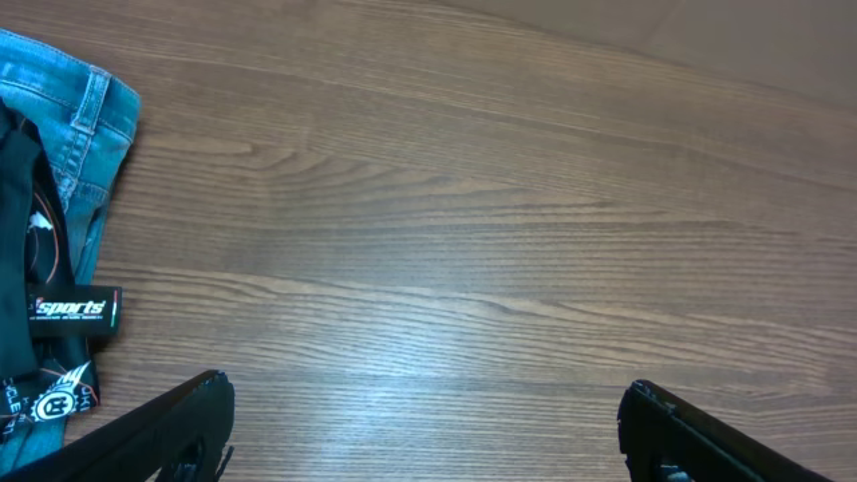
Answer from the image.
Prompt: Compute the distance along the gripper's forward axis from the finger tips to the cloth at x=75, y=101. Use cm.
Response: 23.5 cm

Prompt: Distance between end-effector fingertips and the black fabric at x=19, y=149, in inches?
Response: 11.0 in

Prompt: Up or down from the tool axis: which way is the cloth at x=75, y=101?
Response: Up

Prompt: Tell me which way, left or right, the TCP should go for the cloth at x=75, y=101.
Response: Left

